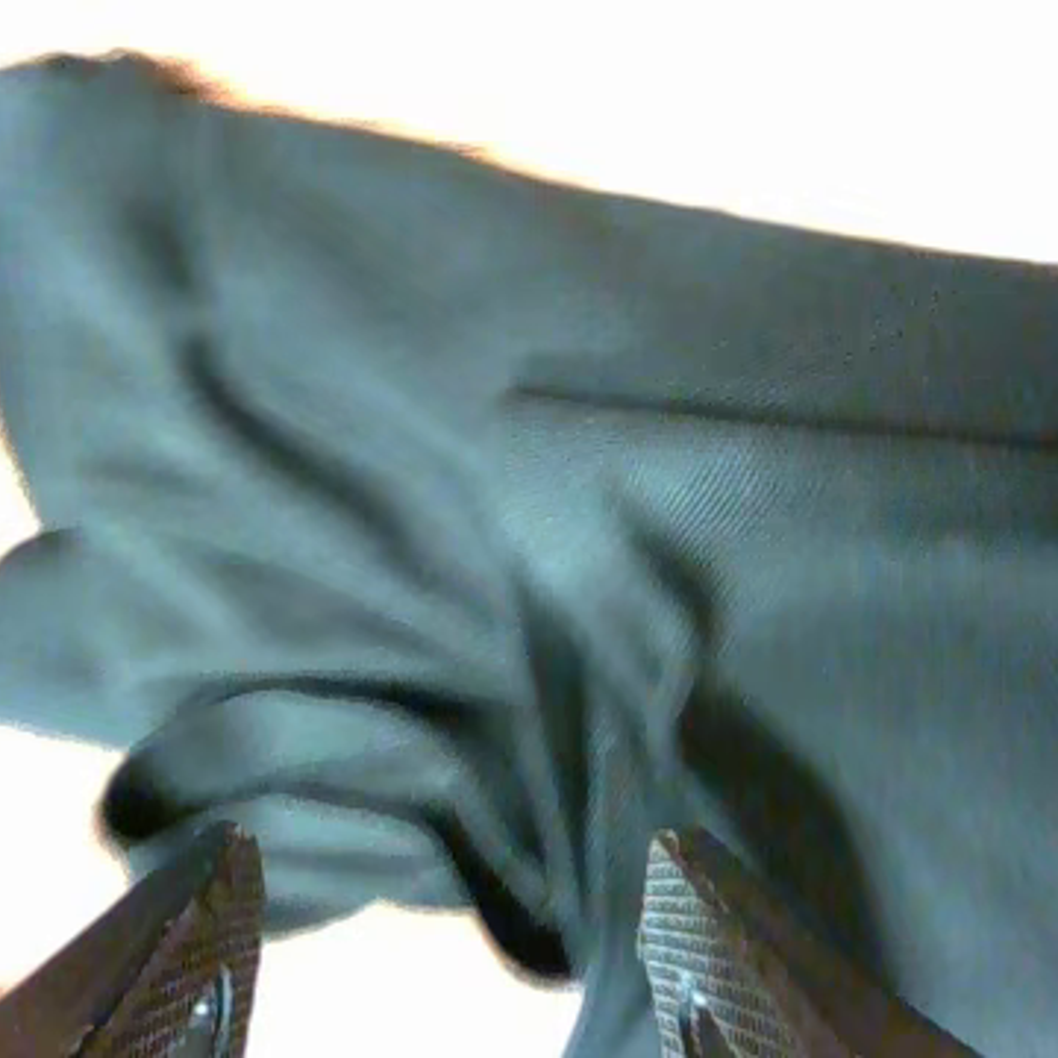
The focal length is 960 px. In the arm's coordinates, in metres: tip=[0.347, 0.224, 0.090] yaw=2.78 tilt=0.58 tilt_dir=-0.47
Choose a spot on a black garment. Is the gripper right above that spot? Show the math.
Black garment: at (612, 515)
Where the gripper would land: (695, 617)
Gap right in the picture ≈ -0.013 m
Gap up in the picture ≈ 0.015 m
Picture right, in the arm's axes = (cos(yaw), sin(yaw)) = (cos(2.78), sin(2.78)) = (-0.935, 0.354)
Picture up, in the arm's axes = (-sin(yaw), cos(yaw)) = (-0.354, -0.935)
Move = gap right × picture right + gap up × picture up = -0.013 × (-0.935, 0.354) + 0.015 × (-0.354, -0.935) = (0.007, -0.019) m
Goal = tip + move = (0.347, 0.224) + (0.007, -0.019) = (0.354, 0.205) m
Distance to move = √(0.007² + (-0.019)²) = 0.02025 m
Lined up (within 0.02 m)? 0.02025 ≥ 0.02, so no
